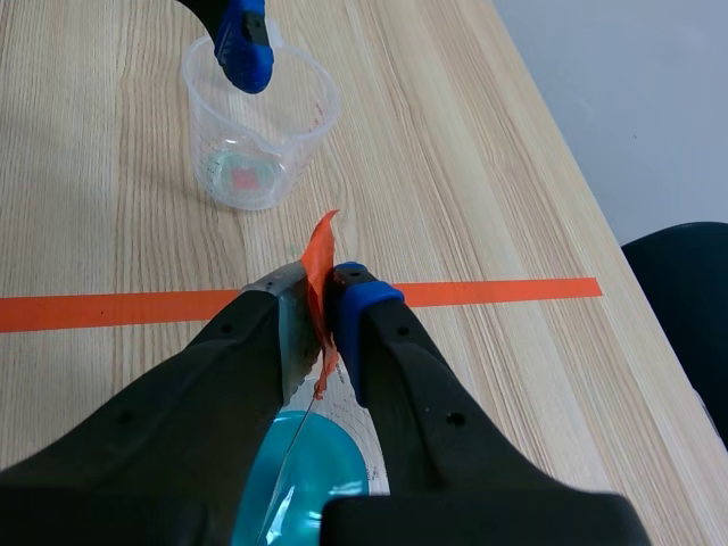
Operator: Would you say the surface at x=651, y=247 is behind the surface at x=23, y=164, depth-wise, from the camera's view?
Robot: yes
Operator: Which is nearer to us in this shot, the surface at x=68, y=187 or the surface at x=601, y=331?
Robot: surface at x=68, y=187
Operator: Can you see whether the surface at x=601, y=117 or the surface at x=452, y=329 is farther from the camera?
Robot: surface at x=601, y=117
Operator: Could you estimate how far the surface at x=75, y=58 is from the camera in inches? Just the number.
Robot: 12.9
Operator: How far from the surface at x=23, y=164 is the surface at x=601, y=117 in inches? Just the number.
Robot: 34.6
